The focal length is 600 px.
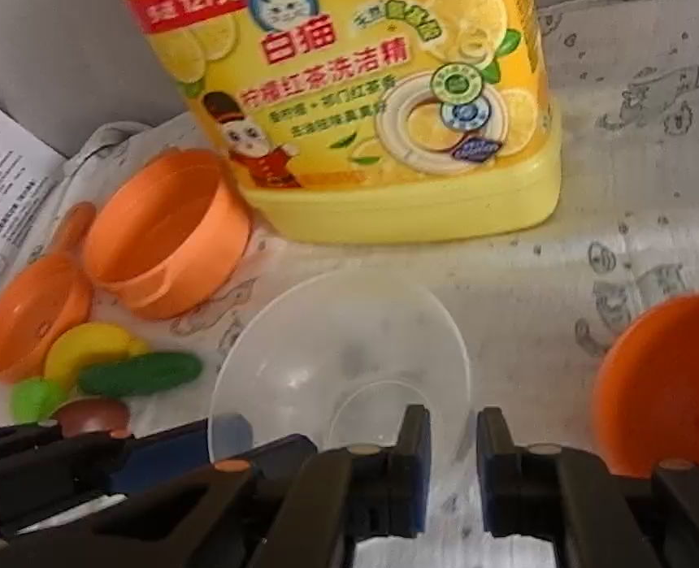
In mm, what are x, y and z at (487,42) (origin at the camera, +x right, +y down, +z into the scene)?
(43, -78, 181)

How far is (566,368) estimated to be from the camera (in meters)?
0.203

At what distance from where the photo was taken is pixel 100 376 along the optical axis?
0.282m

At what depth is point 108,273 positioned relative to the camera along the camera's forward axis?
31.6 centimetres

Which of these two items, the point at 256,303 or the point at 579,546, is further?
the point at 256,303

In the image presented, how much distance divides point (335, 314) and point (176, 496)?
0.107 m

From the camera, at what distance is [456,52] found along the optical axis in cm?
18.4

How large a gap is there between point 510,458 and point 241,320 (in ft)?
0.635

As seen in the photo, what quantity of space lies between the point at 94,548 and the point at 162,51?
0.657 feet

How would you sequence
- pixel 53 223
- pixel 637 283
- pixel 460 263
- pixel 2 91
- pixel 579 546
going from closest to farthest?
pixel 579 546 < pixel 637 283 < pixel 460 263 < pixel 53 223 < pixel 2 91

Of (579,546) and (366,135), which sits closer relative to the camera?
(579,546)

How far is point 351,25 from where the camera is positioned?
183mm

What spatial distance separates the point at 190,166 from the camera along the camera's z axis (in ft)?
1.081

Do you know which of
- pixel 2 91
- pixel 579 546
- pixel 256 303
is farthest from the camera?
pixel 2 91

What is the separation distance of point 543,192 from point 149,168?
223 mm

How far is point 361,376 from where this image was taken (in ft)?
0.621

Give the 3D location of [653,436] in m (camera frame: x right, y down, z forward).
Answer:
(0.089, 0.046, 0.160)

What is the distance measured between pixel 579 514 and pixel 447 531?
12.9 centimetres

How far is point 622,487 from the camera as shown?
80 millimetres

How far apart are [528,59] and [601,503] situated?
0.536 ft

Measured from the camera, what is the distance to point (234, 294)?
11.56 inches

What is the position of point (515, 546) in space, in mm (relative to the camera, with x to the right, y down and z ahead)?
(51, 85, 176)
